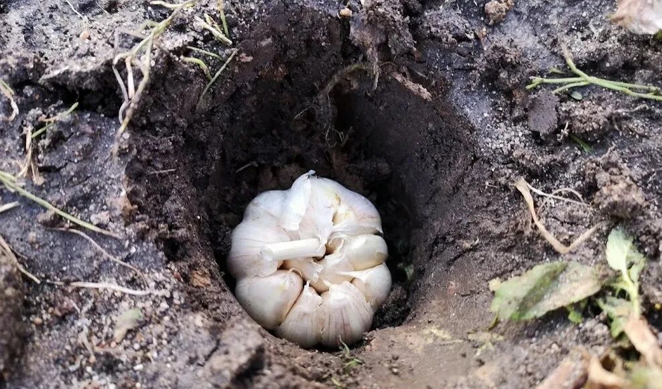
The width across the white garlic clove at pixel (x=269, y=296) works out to 1.8 cm.
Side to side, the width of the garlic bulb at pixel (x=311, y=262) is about 5.6 cm.
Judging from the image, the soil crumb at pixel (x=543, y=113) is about 1.6 cm long.
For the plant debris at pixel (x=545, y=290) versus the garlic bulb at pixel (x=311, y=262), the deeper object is the garlic bulb.
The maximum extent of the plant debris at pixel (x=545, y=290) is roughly 3.4 cm.
